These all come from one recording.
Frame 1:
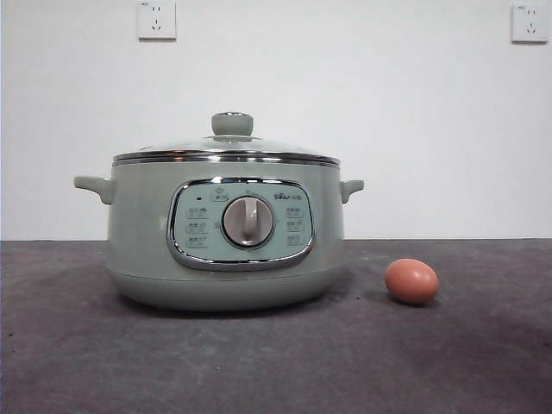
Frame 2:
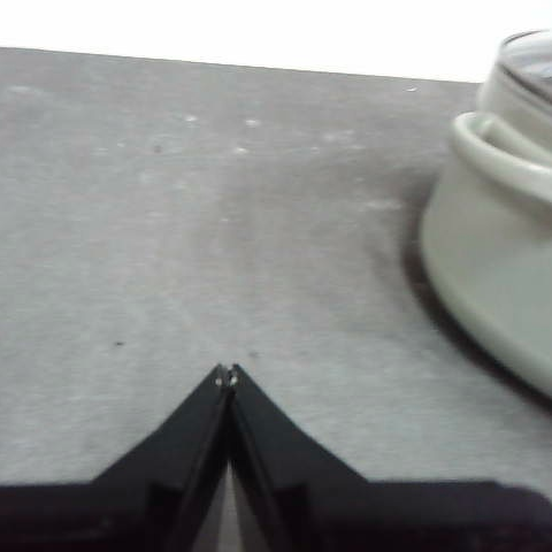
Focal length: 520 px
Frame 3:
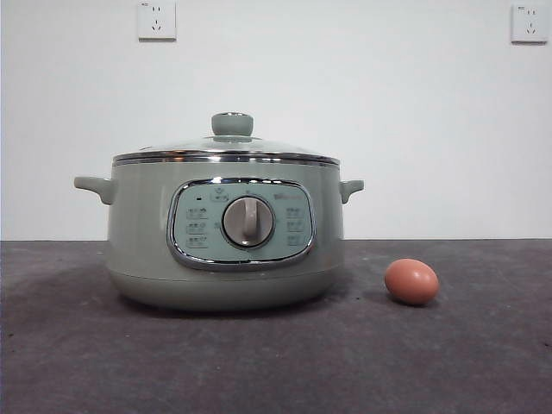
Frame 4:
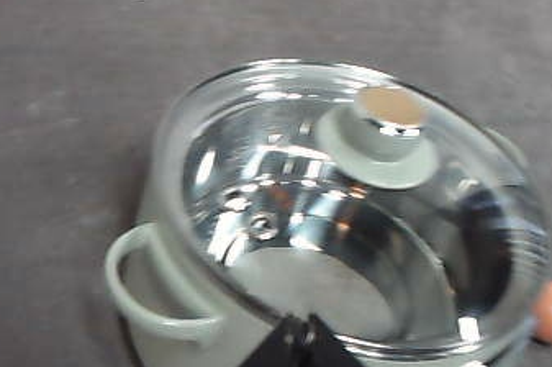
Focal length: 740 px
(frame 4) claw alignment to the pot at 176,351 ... 2.6 inches to the left, then 5.6 inches down.
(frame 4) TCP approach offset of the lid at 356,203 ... 14.8 inches.
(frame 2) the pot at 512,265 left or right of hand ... Right.
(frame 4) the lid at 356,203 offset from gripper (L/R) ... 1.6 inches to the right.
